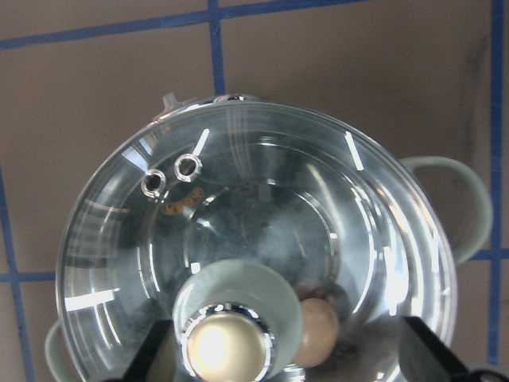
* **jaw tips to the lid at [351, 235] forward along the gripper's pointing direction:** 0.107 m.
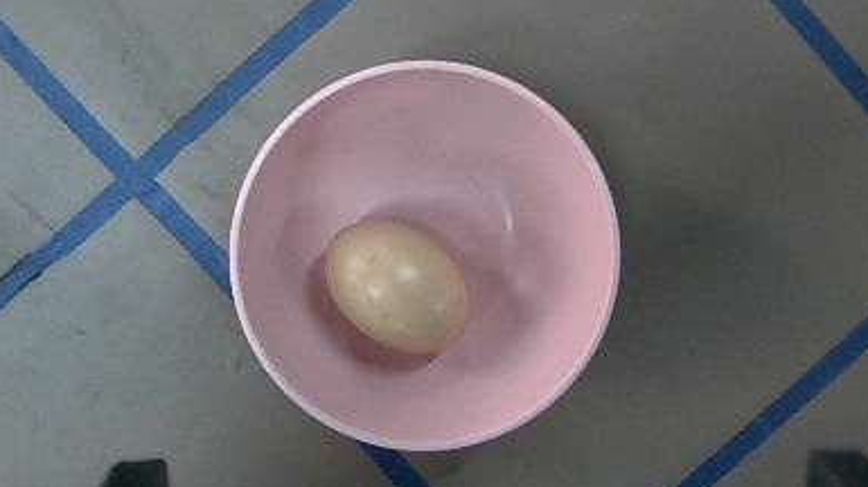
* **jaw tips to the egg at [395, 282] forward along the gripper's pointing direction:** 0.201 m.
